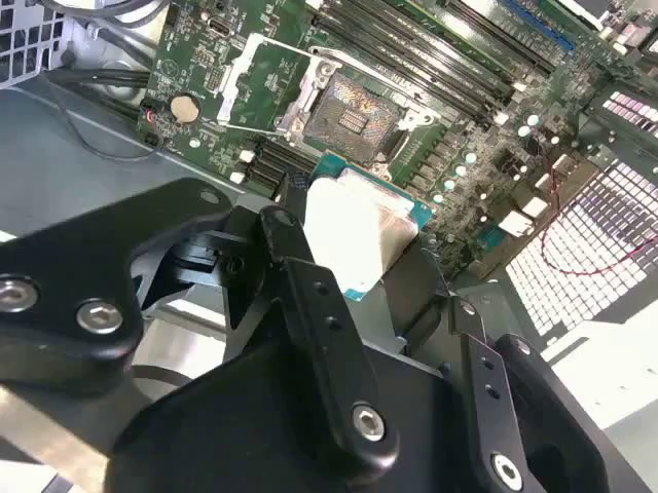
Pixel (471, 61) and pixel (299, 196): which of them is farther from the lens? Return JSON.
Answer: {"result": "pixel (471, 61)"}
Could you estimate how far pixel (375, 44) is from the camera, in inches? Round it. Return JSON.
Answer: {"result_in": 11}
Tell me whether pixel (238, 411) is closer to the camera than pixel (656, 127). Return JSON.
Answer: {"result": true}
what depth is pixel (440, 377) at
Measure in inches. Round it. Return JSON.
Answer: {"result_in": 4}
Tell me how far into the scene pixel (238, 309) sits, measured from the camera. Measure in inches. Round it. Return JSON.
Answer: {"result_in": 4}
